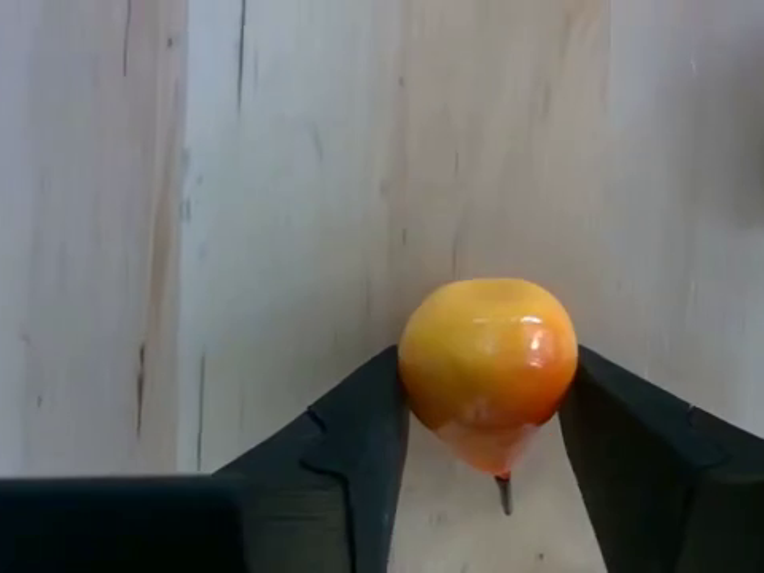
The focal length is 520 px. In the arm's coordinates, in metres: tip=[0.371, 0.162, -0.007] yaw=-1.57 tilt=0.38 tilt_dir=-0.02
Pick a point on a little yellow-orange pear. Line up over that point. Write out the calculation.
Little yellow-orange pear: at (489, 371)
Going straight down, the gripper lands at: (492, 373)
Offset right in the image ≈ -0.003 m
Offset up in the image ≈ 0.004 m
Image right, in the arm's axes = (cos(yaw), sin(yaw)) = (cos(-1.57), sin(-1.57)) = (0.001, -1.000)
Image up, in the arm's axes = (-sin(yaw), cos(yaw)) = (1.000, 0.001)
Move = offset right · image right + offset up · image up = -0.003 · (0.001, -1.000) + 0.004 · (1.000, 0.001) = (0.004, 0.003) m
Goal = tip + move = (0.371, 0.162) + (0.004, 0.003) = (0.375, 0.165) m
Length of the move = √(0.004² + 0.003²) = 0.005 m
Lined up already (within 0.02 m)? 0.005 < 0.02, so yes
